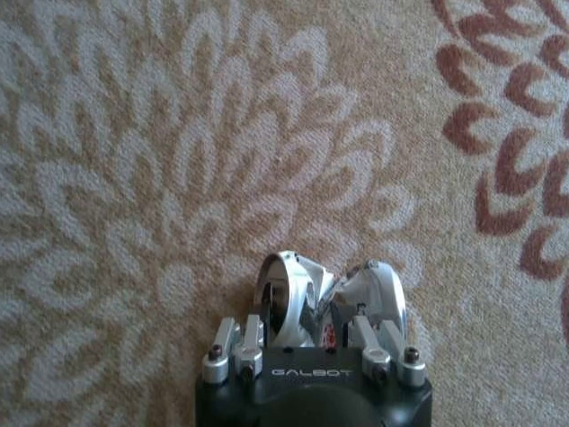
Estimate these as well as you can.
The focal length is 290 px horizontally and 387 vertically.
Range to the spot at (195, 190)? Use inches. 9.0
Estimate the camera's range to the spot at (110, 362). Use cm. 19.3
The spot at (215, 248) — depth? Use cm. 22.3
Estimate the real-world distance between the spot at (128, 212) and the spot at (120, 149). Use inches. 1.5
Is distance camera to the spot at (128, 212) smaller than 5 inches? No
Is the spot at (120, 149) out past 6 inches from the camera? Yes
